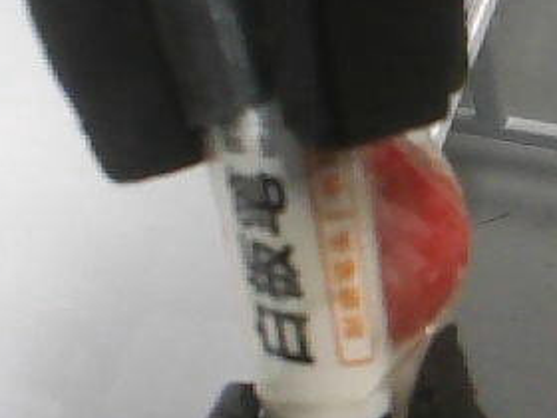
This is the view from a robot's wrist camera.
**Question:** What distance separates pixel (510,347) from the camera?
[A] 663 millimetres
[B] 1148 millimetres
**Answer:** B

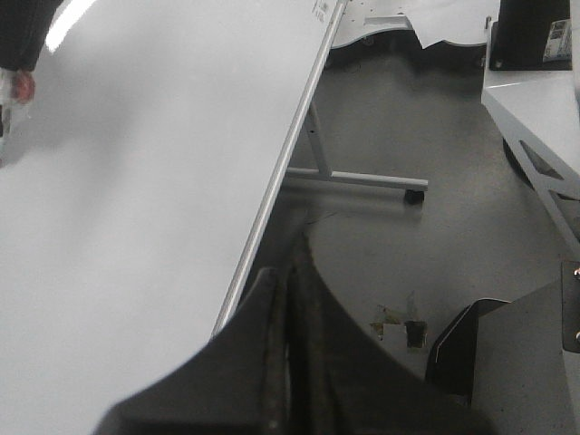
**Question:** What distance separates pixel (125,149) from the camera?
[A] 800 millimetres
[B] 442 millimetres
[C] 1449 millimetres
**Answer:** B

